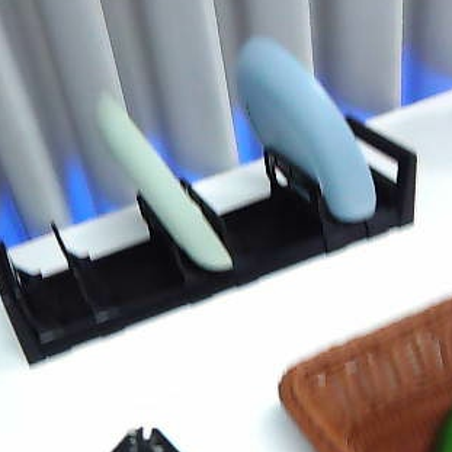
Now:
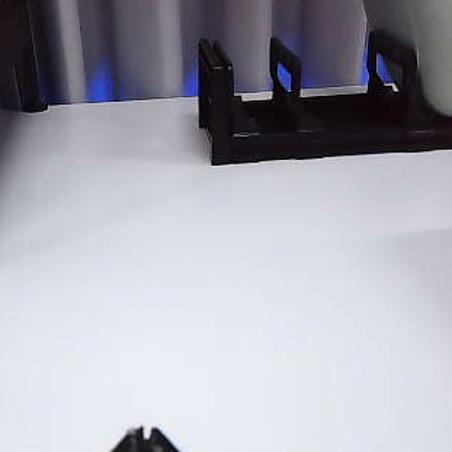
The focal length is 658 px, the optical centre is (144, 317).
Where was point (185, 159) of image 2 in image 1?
[3, 360]
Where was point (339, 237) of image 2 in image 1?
hidden
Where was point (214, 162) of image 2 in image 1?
[29, 360]
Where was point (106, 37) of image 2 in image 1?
out of view
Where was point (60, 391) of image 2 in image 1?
out of view
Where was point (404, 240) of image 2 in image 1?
[197, 441]
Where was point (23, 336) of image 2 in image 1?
out of view
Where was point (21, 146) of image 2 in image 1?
out of view
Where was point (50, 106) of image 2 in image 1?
out of view
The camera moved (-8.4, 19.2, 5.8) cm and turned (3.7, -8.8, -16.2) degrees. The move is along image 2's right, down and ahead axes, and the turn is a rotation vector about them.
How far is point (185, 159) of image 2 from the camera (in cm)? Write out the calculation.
Same point in image 1: (3, 360)
Lens distortion: small
Without the rotation = (3, 360) rotated by (-3.7, 8.8, 16.2) degrees = (92, 375)
Disparity in y = 375 - 159 = 216 px
Pixels from centre = 375 - 317 = 58 px
Depth = (focal length * move down - pixels from centre * move ahead) / disparity = (658 * 19.2 - 58 * 5.8) / 216 = (12633.6 - 336.4) / 216 = 12297.2 / 216 = 56.9 cm
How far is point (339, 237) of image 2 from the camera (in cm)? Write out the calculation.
Same point in image 1: hidden, so can't triangulate
Depth by eye ~ 43.1 cm
